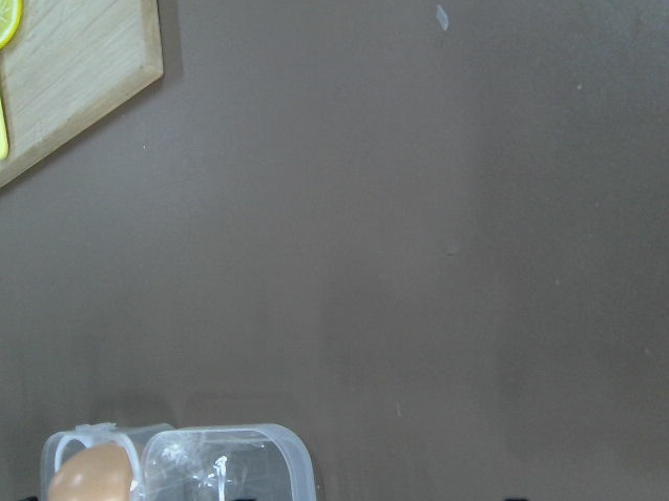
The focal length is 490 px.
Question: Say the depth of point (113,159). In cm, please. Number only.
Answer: 36.5

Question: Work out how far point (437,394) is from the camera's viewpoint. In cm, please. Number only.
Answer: 20.9

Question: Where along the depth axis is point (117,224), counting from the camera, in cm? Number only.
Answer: 35.6

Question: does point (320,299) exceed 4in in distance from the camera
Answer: Yep.

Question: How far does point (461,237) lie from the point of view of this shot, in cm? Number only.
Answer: 20.8

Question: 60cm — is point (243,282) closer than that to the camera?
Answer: Yep.

